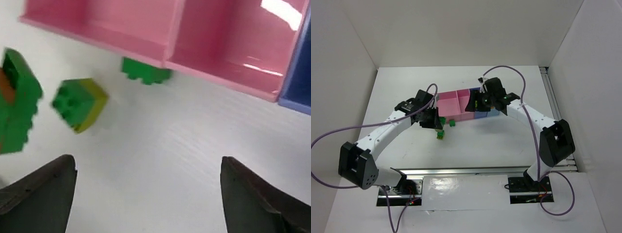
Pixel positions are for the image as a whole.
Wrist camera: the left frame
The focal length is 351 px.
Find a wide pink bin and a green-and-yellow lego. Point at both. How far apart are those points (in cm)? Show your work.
Wide pink bin: at (108, 22), depth ≈ 33.4 cm
Green-and-yellow lego: at (79, 103), depth ≈ 32.2 cm
Difference in the image plane ≈ 8.1 cm
Depth difference = 33.4 - 32.2 = 1.2 cm
Total distance = √(difference in the image plane² + depth difference²) = √(8.1² + 1.2²) = 8.2 cm
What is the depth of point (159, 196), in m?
0.332
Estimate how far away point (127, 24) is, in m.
0.321
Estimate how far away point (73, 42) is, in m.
0.365
